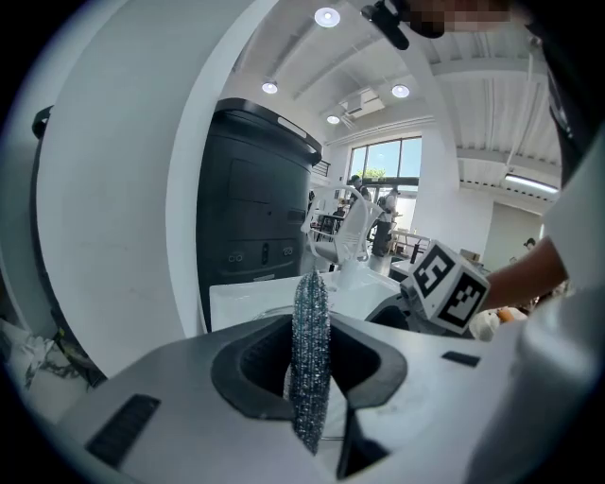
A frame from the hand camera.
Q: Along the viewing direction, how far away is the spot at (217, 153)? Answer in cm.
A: Around 33.6cm.
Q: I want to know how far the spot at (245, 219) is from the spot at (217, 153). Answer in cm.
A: Around 22.4cm.
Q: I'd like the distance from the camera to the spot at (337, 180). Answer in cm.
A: Around 666.8cm.
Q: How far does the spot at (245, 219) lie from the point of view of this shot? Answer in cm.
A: Around 45.4cm.
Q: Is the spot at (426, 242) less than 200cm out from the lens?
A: No.
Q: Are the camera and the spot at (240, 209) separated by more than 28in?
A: No.
